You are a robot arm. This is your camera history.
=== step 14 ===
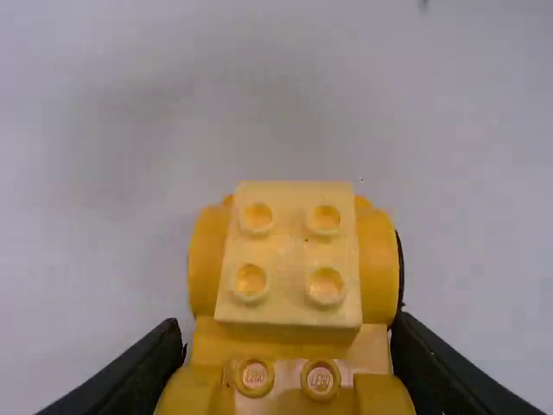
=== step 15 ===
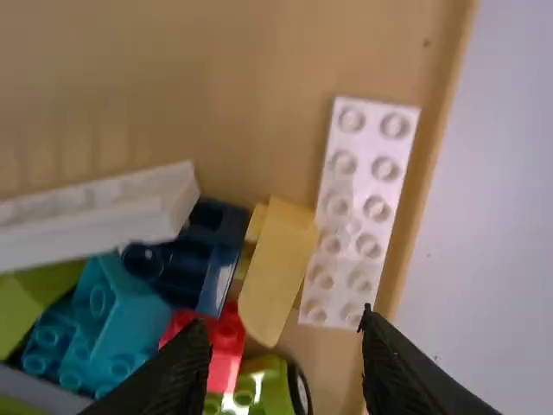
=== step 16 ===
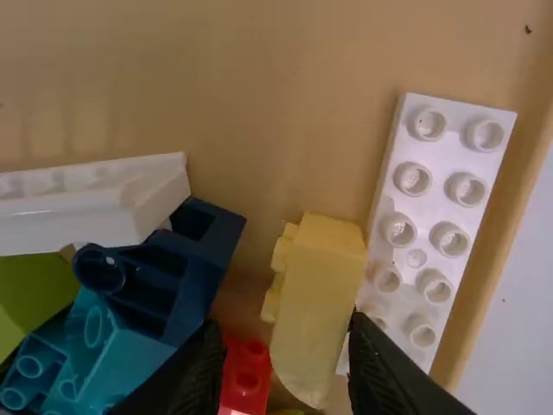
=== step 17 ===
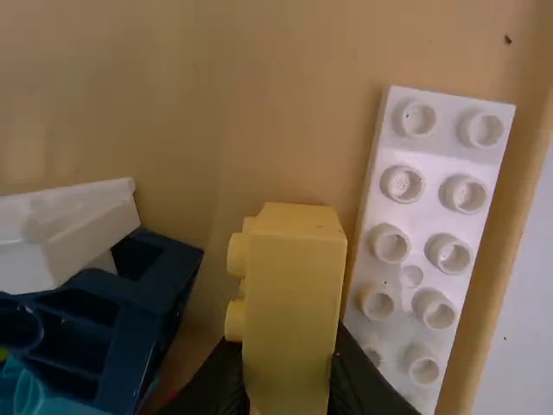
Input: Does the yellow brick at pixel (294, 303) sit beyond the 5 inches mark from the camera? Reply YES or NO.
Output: NO
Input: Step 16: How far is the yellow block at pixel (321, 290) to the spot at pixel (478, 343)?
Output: 3.0 inches
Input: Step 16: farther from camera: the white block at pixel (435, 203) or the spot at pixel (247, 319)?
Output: The spot at pixel (247, 319)
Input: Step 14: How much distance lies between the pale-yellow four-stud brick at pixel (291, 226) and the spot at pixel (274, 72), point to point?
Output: 5.1 inches
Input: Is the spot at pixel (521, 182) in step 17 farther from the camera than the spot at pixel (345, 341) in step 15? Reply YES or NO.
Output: NO
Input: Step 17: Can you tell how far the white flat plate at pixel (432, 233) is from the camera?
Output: 3.6 inches
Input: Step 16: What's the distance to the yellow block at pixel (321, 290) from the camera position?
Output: 3.6 inches
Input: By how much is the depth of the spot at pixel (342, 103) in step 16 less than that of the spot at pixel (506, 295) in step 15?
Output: 2.0 inches
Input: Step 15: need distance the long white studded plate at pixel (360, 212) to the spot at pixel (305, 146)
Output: 1.4 inches
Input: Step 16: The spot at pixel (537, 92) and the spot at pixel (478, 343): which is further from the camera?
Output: The spot at pixel (478, 343)
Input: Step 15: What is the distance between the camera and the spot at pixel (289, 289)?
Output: 4.8 inches
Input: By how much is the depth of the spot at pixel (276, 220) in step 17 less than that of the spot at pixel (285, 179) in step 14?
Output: 2.4 inches
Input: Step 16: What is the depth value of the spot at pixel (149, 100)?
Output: 4.4 inches
